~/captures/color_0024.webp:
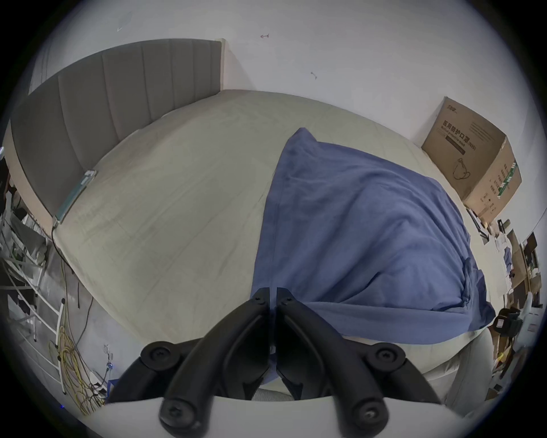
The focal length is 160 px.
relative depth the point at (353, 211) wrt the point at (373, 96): -453 mm
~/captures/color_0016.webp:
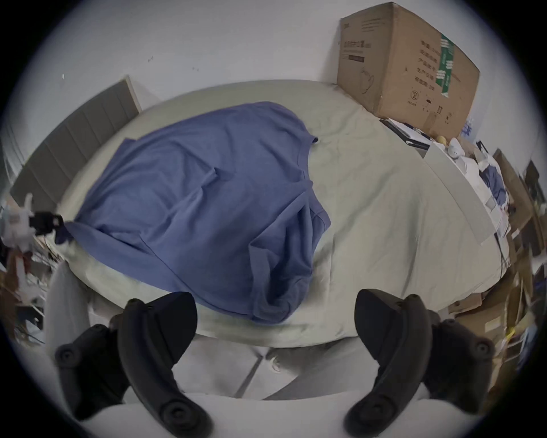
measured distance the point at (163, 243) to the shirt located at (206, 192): 97 mm
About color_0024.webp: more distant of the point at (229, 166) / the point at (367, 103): the point at (367, 103)
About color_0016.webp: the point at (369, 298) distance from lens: 76 mm
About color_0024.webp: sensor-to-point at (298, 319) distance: 68 mm
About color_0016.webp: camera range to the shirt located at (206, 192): 230 mm
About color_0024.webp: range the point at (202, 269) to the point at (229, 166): 187 mm
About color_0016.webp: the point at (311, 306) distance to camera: 149 mm
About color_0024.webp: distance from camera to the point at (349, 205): 243 mm
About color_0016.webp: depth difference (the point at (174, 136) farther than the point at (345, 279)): 180 mm
